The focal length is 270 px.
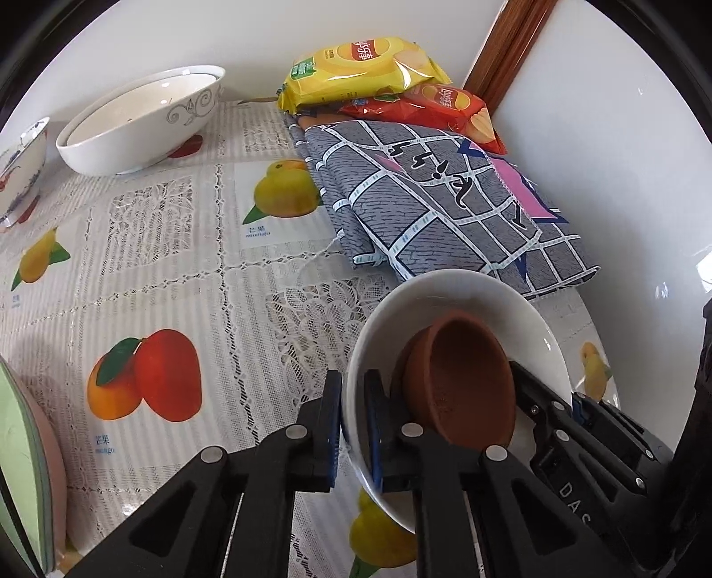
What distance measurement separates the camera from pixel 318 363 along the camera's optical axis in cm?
14.7

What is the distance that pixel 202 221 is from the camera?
0.170 meters

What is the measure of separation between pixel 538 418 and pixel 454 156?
0.215 m

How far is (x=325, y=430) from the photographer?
0.263 ft

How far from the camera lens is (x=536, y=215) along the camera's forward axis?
222 mm

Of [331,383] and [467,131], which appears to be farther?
[467,131]

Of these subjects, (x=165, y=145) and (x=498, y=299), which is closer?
(x=498, y=299)

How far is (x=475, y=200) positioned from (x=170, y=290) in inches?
9.63

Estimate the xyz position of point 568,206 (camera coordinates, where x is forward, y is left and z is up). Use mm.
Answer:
(314, -349, 166)

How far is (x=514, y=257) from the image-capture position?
18.3 centimetres

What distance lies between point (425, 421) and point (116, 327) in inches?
6.95

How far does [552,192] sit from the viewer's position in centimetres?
33.4

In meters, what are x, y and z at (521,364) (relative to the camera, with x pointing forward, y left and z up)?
(0.131, -0.096, -0.031)

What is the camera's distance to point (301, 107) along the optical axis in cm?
24.3

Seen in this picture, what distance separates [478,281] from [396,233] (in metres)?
0.051

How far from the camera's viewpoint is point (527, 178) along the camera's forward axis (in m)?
0.246

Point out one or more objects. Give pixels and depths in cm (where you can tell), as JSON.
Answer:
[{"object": "fruit-print tablecloth", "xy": [169, 266], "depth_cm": 14.9}, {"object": "small brown clay bowl", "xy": [463, 382], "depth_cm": 12.7}, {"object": "large white patterned bowl", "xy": [143, 120]}, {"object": "white wall", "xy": [623, 155]}, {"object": "small painted bowl", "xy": [19, 169]}, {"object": "folded grey checked cloth", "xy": [435, 200]}]

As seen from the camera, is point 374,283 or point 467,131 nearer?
point 374,283
